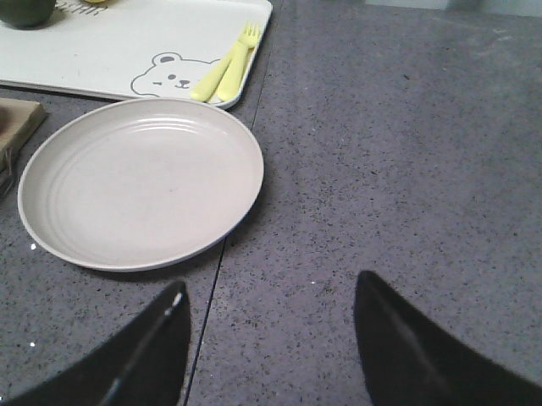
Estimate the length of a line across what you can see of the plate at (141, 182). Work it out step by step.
Actual size ≈ 19.5 cm
Opposite edges: (17, 205), (262, 164)
Size in the image = √((262 − 17)² + (205 − 164)²) = 248 px
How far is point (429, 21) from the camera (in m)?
0.597
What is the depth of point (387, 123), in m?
0.439
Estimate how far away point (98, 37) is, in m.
0.564
